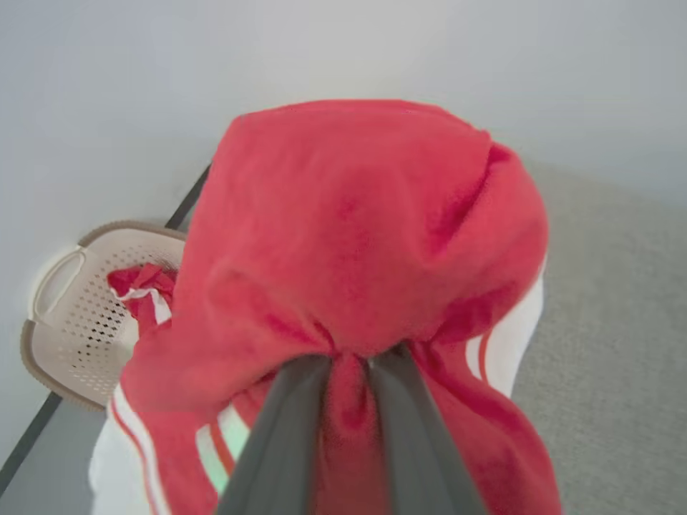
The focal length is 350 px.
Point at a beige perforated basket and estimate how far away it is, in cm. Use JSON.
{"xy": [76, 315], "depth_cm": 51.0}
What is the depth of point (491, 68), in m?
0.330
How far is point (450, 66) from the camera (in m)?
0.347
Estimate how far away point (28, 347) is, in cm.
43.8
